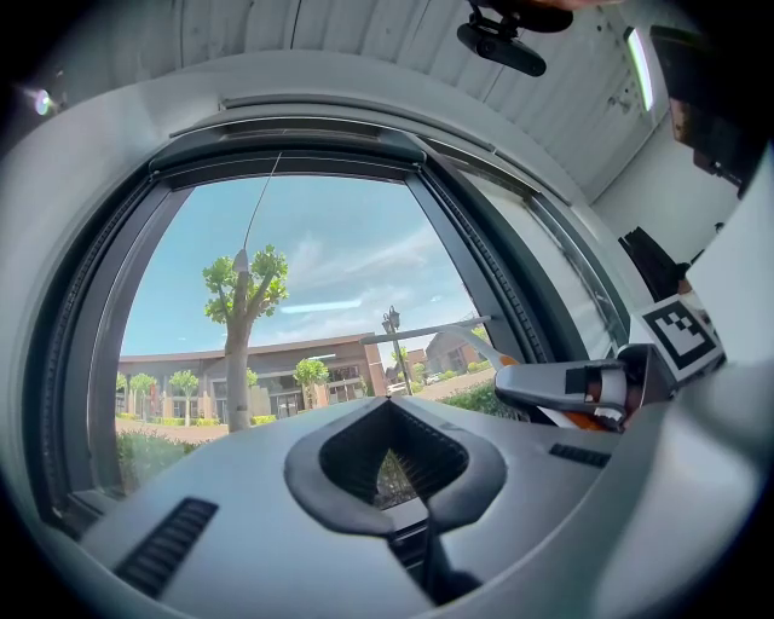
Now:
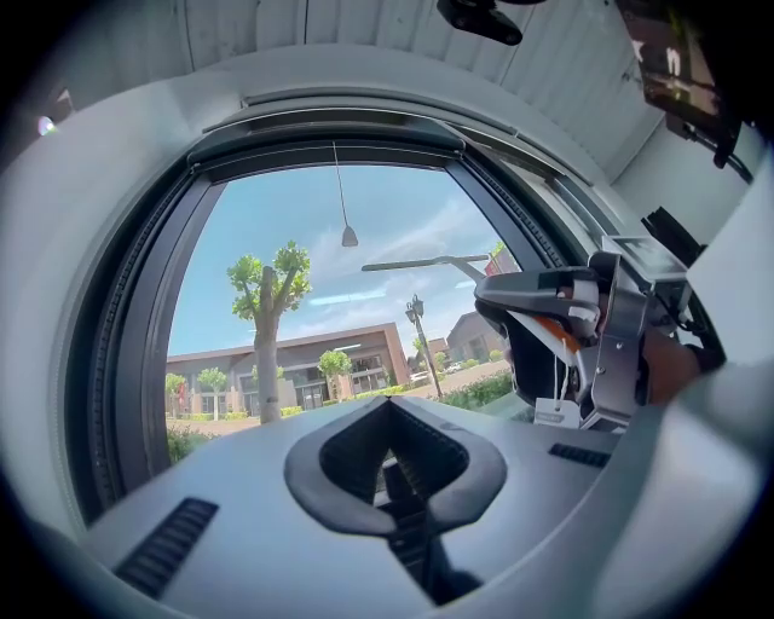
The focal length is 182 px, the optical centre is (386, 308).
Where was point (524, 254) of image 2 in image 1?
[470, 274]
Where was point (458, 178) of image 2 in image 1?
[415, 191]
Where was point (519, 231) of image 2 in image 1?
[467, 249]
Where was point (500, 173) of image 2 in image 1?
[457, 188]
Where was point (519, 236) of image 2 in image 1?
[467, 254]
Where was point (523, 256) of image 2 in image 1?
[468, 276]
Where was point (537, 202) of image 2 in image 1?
[491, 218]
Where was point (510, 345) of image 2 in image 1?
moved
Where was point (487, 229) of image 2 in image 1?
[438, 246]
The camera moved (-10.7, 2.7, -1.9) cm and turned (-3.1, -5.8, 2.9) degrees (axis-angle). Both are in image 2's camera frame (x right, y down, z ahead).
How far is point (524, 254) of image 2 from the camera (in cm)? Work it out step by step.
Same point in image 1: (470, 274)
Lens distortion: too large to triangulate
Estimated depth ~ 34.6 cm
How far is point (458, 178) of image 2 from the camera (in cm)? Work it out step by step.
Same point in image 1: (415, 191)
Lens distortion: too large to triangulate
Estimated depth ~ 48.2 cm
